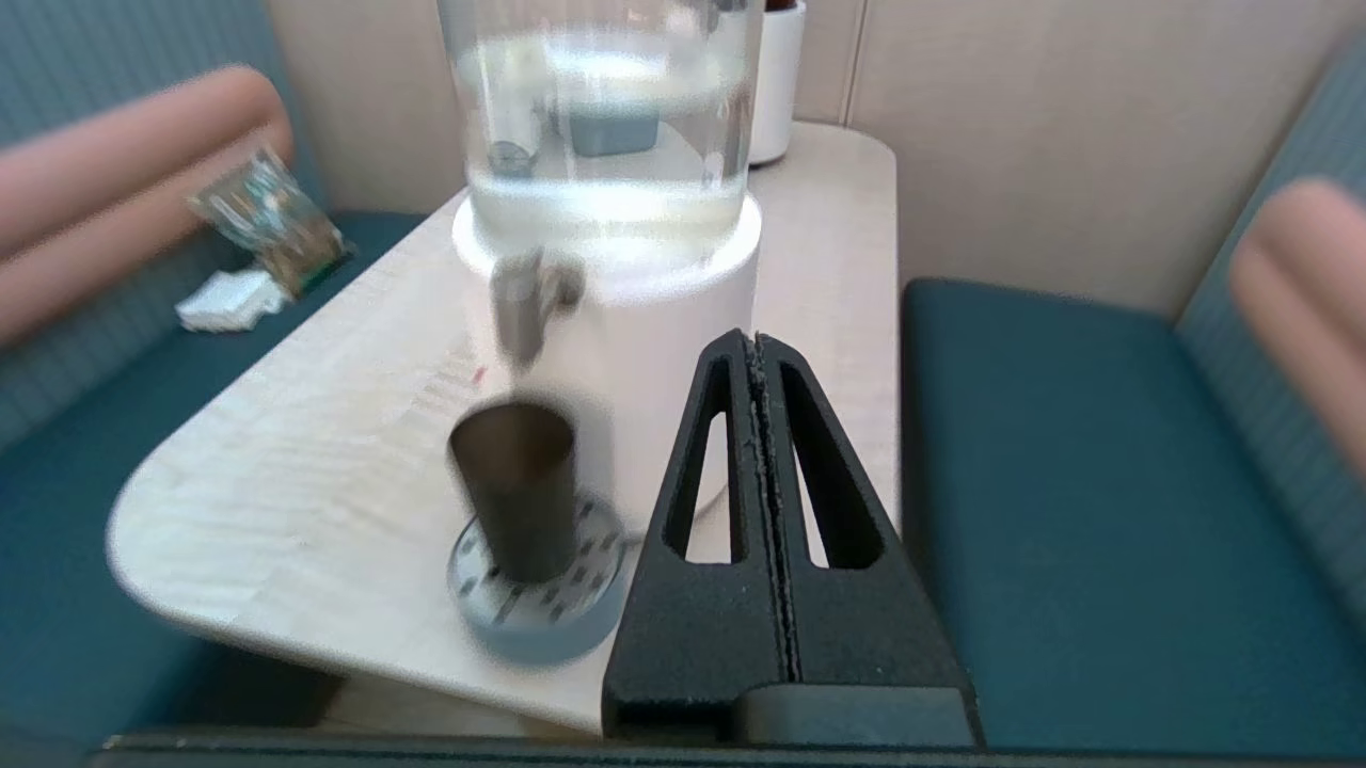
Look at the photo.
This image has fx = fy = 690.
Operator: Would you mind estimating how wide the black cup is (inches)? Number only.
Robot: 2.4
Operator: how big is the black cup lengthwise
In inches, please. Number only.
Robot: 4.6
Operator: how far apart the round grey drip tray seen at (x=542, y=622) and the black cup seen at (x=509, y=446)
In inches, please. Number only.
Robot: 4.6
